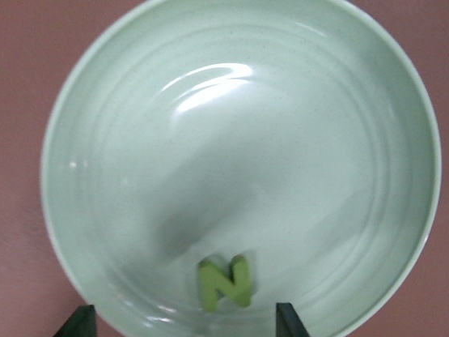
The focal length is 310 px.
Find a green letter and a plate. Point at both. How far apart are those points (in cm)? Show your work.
Green letter: pixel (214, 281), depth ≈ 18.3 cm
Plate: pixel (261, 131), depth ≈ 17.0 cm
Gap in the image plane ≈ 8.8 cm
Depth gap = 18.3 - 17.0 = 1.3 cm
Straight-line distance = sqrt(gap in the image plane^2 + depth gap^2) = sqrt(8.8^2 + 1.3^2) = 8.9 cm
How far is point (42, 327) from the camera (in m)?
0.203
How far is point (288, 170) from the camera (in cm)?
17.5
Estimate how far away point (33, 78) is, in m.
0.167
